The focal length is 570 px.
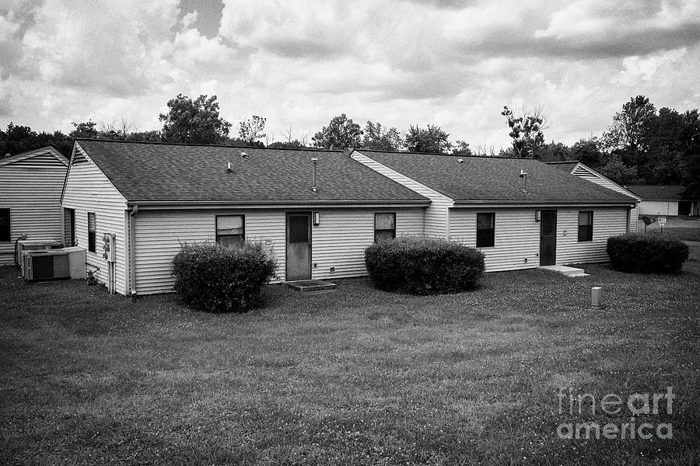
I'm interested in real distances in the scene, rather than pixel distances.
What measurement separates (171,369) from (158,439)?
8.69ft

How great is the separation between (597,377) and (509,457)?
2924 millimetres

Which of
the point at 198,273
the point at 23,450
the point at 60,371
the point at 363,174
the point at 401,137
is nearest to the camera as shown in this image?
the point at 23,450

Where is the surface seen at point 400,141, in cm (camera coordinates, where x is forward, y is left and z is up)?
(6869, -610, 1095)

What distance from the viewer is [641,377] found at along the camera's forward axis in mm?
7617

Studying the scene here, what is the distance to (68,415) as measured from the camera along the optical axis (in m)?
6.31

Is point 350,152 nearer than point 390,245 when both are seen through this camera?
No

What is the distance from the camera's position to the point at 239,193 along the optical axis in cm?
1526

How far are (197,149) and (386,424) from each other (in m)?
14.5

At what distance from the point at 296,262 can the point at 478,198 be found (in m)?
6.17

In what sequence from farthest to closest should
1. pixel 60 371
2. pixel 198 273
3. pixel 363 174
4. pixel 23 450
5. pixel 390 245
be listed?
pixel 363 174, pixel 390 245, pixel 198 273, pixel 60 371, pixel 23 450

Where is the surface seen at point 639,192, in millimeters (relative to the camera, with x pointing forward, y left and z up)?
(62500, -31585, 4452)

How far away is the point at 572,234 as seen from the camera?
20844 millimetres

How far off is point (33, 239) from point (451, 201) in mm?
14034

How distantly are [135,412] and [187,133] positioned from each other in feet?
146

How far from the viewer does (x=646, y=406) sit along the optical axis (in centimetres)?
654

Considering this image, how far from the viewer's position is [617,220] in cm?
2228

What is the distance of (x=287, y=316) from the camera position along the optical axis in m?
12.2

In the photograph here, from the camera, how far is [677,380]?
7.45m

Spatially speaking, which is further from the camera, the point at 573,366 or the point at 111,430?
the point at 573,366

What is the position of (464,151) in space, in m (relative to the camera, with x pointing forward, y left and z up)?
(64.31, -12.87, 9.20)

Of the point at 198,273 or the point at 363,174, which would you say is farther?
the point at 363,174

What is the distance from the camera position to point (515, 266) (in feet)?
63.5
